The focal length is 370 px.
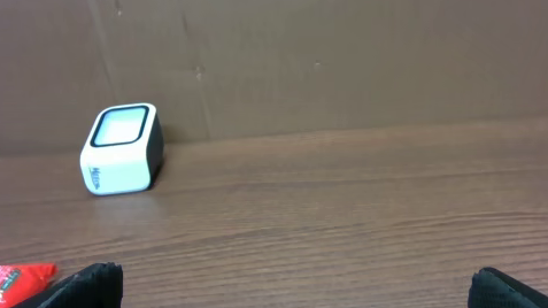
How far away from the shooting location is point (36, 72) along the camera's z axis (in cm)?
63.1

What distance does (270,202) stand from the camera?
45.9 centimetres

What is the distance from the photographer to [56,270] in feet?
1.29

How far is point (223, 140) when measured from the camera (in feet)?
2.15

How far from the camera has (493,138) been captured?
1.780 ft

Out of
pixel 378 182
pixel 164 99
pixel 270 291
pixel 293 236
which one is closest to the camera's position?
pixel 270 291

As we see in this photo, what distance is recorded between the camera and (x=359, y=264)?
1.137 feet

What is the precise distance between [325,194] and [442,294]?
18.7 centimetres

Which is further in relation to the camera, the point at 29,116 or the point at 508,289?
the point at 29,116

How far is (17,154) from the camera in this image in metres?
0.70

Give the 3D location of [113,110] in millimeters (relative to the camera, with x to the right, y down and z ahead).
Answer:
(-238, -64, 566)

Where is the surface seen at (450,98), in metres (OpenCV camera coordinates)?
(0.295, -0.093, 0.602)

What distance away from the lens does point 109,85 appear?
63.2 centimetres

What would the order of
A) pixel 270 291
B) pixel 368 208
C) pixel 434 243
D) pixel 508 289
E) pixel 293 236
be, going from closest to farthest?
pixel 508 289 < pixel 270 291 < pixel 434 243 < pixel 293 236 < pixel 368 208

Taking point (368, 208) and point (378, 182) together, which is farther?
point (378, 182)

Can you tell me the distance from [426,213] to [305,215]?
0.443ft

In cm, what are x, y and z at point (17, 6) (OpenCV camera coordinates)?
(-38.9, -22.5, 58.2)

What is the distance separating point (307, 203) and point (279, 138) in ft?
0.67

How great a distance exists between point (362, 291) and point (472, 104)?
43.5cm

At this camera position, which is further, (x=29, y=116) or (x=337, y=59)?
(x=29, y=116)

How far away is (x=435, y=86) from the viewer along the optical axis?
595mm

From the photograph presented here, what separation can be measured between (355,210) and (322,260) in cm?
8.8

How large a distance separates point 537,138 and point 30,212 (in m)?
0.72
